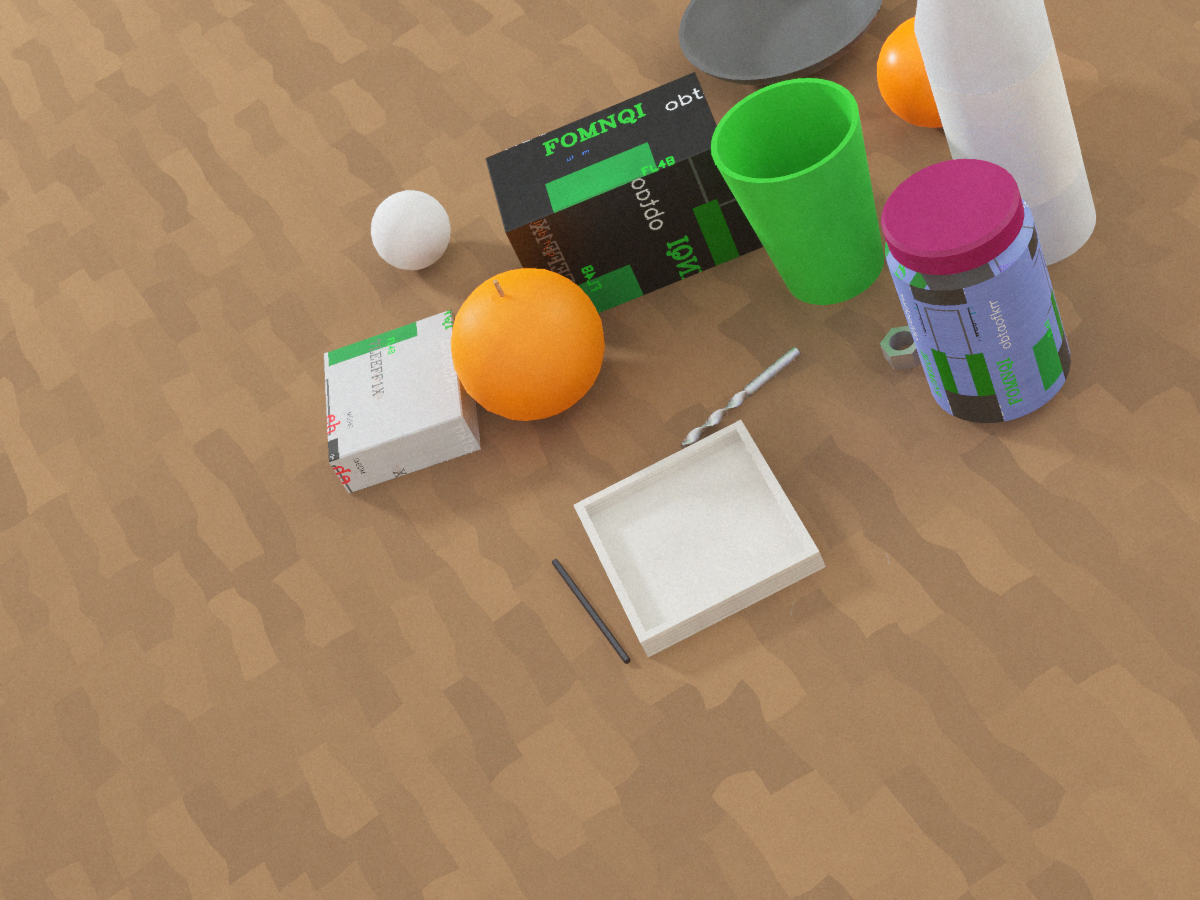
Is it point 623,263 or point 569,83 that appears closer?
point 623,263

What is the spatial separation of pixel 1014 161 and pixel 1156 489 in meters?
0.175

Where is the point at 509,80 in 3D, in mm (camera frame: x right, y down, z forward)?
(-55, -224, 1387)

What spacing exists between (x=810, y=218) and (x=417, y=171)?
0.328 metres

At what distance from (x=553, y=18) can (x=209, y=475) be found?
379 millimetres

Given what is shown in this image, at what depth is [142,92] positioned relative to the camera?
1.517 metres

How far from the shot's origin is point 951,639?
1000mm

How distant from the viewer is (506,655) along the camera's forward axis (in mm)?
1081

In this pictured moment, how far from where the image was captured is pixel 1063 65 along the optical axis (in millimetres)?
1226

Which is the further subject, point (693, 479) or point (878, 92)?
point (878, 92)

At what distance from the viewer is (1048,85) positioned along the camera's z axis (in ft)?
3.489

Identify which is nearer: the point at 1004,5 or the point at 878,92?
the point at 1004,5

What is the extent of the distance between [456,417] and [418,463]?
3.7cm

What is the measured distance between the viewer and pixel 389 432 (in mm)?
1172

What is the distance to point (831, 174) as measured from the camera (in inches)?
43.14

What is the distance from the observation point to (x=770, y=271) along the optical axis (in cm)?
119.6

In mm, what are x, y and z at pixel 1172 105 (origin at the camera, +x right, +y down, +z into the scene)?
(295, -177, 1177)
